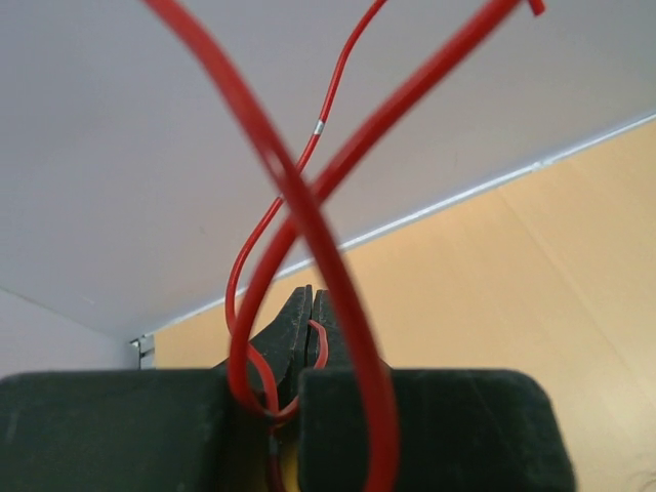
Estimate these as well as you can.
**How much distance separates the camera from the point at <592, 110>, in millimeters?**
461 millimeters

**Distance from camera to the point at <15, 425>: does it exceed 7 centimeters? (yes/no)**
no

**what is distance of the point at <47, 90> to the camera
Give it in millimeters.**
281 millimeters

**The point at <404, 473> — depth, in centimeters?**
2.9 centimeters

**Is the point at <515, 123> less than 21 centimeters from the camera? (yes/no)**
no

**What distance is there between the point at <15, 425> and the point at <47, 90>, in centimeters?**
33.1 centimeters

